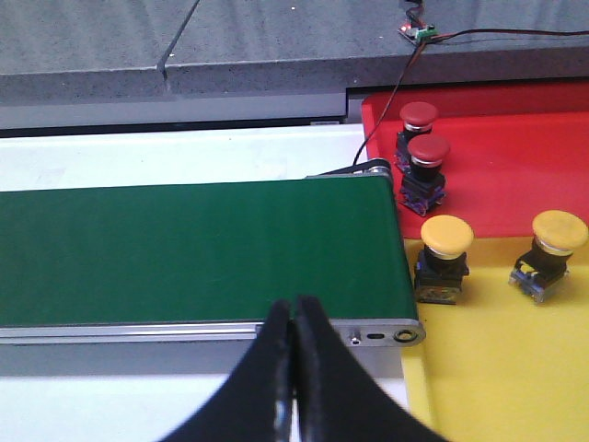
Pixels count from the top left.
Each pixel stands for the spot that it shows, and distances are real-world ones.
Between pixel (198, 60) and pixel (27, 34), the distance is 291 mm.
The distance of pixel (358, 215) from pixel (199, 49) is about 331 mm.
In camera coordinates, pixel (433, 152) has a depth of 412 mm.
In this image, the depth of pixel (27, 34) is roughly 649 mm.
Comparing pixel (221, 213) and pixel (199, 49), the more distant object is pixel (199, 49).
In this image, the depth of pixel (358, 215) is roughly 374 mm.
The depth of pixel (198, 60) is 546 mm.
